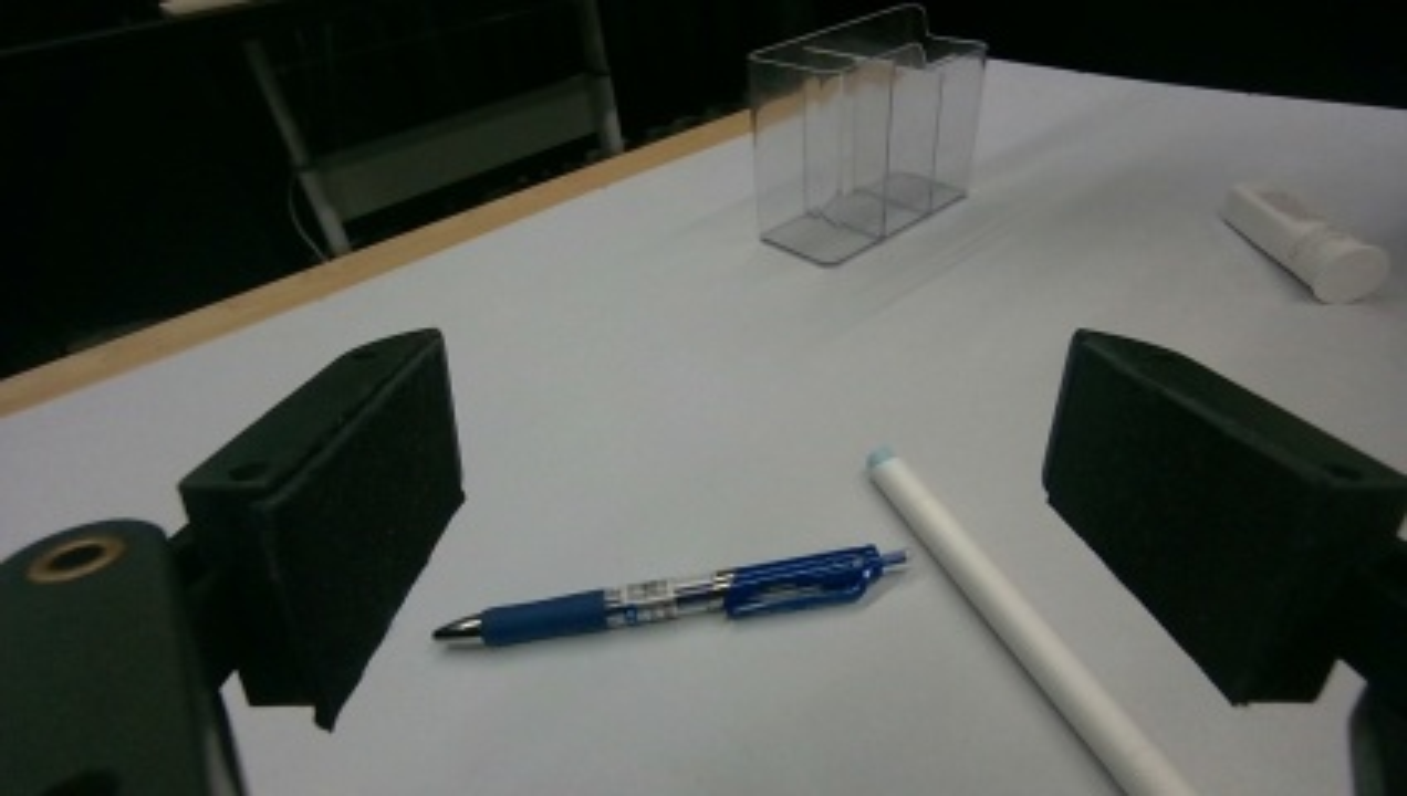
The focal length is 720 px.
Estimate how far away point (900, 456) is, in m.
0.273
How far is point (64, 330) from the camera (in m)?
1.709
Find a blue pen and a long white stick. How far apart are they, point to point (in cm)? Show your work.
Blue pen: pixel (824, 578), depth ≈ 22.5 cm
Long white stick: pixel (963, 565), depth ≈ 21.8 cm
Difference in the image plane ≈ 4.1 cm
Depth difference = 22.5 - 21.8 = 0.7 cm
Distance = √(difference in the image plane² + depth difference²) = √(4.1² + 0.7²) = 4.2 cm
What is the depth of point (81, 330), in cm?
172.9
